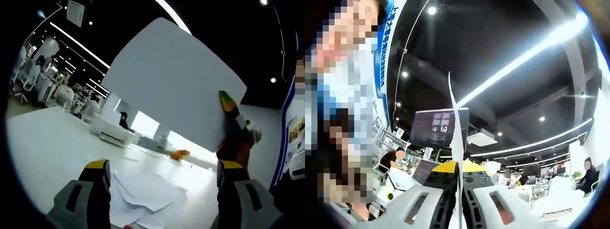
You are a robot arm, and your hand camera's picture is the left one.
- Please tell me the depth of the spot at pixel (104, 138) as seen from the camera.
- approx. 66.5 cm
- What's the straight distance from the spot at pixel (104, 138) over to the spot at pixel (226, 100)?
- approx. 77.5 cm
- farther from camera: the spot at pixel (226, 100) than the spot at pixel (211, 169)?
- no
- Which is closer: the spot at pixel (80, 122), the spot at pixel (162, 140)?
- the spot at pixel (80, 122)
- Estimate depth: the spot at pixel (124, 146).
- approx. 81.3 cm
